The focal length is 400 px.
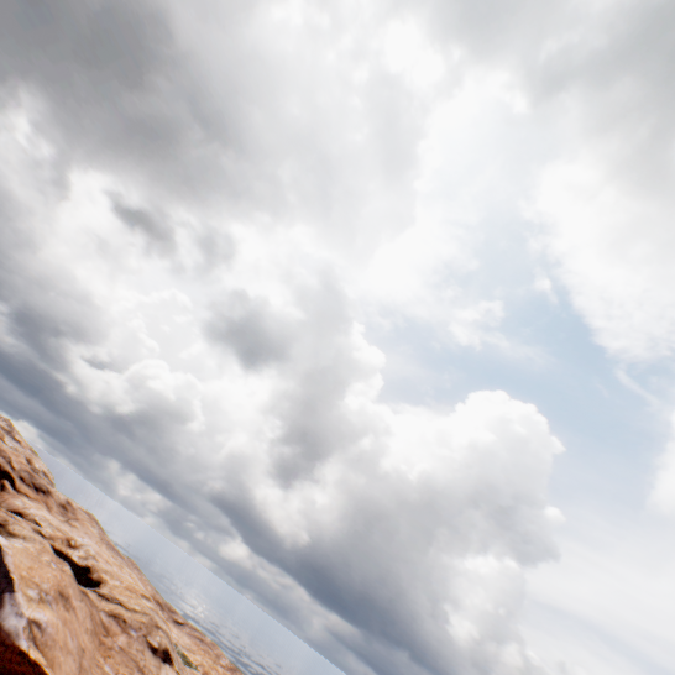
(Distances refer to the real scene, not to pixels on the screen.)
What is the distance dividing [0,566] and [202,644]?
38.9 m

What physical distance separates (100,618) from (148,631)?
4.98m

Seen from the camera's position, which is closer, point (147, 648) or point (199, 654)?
point (147, 648)

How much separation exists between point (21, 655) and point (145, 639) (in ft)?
45.6

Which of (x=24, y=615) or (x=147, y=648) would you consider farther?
(x=147, y=648)

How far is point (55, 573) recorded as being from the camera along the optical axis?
83.8 ft

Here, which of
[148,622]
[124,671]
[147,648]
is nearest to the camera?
[124,671]

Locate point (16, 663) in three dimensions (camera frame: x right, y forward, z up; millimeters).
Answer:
(-15090, 19140, -15375)

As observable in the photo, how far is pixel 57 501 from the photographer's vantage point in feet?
157

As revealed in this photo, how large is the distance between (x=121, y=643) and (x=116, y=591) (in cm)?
670

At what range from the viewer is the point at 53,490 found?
1904 inches

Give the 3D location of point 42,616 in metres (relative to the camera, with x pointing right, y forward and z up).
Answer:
(-16.06, 22.12, -15.24)

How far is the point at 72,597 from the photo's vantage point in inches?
1020

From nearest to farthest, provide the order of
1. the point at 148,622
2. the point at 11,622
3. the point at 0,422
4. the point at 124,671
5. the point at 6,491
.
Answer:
the point at 11,622
the point at 124,671
the point at 148,622
the point at 6,491
the point at 0,422

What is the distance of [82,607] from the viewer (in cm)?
2668

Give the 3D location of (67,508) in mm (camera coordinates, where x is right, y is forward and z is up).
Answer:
(-32497, 48715, -20681)

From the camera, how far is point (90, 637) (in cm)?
2635

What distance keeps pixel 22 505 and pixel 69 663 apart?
81.0 ft

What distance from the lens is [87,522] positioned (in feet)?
165

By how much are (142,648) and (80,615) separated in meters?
6.77

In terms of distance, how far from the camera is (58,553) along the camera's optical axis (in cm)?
3407

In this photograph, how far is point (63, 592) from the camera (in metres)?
25.4
